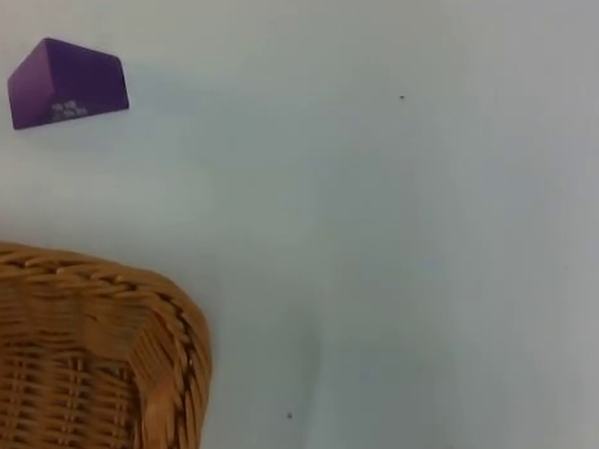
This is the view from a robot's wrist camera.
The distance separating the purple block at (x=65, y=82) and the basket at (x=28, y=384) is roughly 143 mm.
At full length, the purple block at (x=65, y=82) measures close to 58 mm.
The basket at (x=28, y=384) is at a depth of 364 mm.
